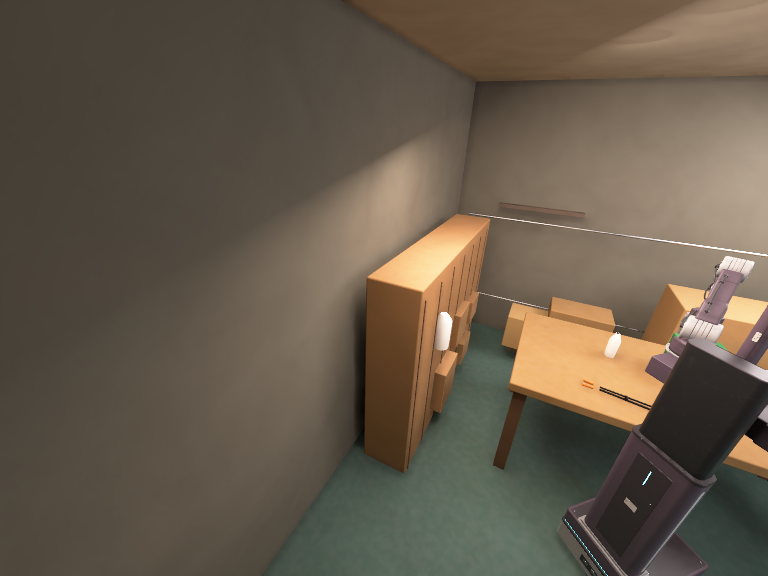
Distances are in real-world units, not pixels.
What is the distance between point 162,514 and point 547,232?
3210mm

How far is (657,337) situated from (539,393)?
1514mm

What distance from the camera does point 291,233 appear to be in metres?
1.18

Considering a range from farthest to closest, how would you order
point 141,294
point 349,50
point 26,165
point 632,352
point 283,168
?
point 632,352, point 349,50, point 283,168, point 141,294, point 26,165

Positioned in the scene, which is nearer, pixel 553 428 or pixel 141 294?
pixel 141 294

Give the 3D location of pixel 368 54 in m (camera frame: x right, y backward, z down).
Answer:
(-0.065, -1.340, -0.973)

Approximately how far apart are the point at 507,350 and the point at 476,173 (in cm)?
176.3

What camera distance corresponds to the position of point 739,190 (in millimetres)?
2311

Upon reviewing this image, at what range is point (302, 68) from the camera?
1.04 meters

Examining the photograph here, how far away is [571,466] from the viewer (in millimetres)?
2124

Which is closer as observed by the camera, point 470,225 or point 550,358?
point 550,358

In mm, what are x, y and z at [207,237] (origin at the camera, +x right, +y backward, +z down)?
(-486, -885, -139)

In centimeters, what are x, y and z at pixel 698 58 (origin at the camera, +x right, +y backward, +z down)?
(167.7, -171.3, -122.4)

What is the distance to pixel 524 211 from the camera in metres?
3.01

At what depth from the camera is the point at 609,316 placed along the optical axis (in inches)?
107.12

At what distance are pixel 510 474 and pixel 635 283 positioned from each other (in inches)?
79.35

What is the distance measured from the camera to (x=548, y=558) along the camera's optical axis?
1657 millimetres

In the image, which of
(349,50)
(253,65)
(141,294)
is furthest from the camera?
(349,50)

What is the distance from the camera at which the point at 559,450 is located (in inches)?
87.73

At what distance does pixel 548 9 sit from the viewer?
44.57 inches

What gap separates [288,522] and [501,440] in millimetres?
1297

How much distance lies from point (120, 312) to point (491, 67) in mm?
2495
